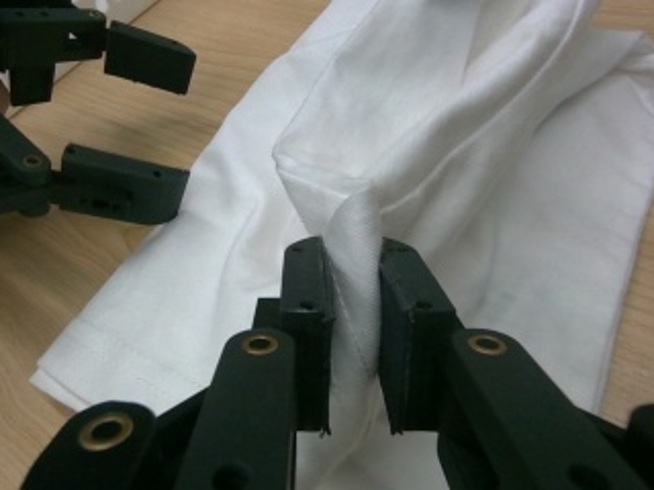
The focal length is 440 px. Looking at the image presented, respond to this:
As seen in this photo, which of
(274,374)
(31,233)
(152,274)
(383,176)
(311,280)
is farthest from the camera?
(31,233)

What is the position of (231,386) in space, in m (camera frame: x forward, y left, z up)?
(0.061, 0.013, -0.020)

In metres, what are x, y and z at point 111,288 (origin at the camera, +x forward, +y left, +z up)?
(0.177, 0.088, -0.018)

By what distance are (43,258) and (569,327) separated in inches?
8.54

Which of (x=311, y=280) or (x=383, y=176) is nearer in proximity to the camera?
(x=311, y=280)

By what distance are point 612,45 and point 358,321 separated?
0.172 meters

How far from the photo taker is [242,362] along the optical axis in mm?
67

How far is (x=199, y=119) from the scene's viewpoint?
0.238 meters

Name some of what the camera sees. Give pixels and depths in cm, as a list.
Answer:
- cloth (489, 131): 12.6 cm

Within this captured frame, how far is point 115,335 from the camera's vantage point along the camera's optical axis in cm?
16.4

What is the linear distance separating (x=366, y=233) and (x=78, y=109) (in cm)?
25.5

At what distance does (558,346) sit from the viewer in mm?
135

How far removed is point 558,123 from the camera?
0.183m

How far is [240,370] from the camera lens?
0.064 m

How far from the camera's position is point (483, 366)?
0.068m

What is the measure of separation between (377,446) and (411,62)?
4.80 inches

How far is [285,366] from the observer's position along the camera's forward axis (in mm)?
66

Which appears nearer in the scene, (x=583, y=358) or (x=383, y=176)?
(x=383, y=176)
